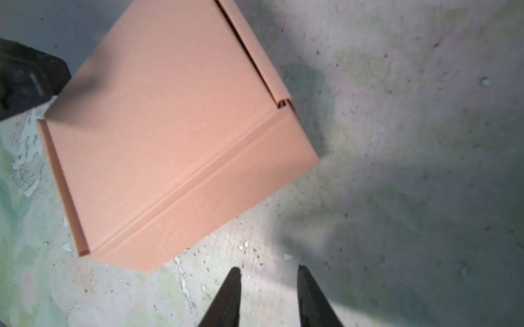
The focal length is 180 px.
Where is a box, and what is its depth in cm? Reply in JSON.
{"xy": [170, 127], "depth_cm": 9.6}
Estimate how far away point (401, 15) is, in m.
0.103
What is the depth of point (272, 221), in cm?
12.4
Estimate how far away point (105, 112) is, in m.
0.110
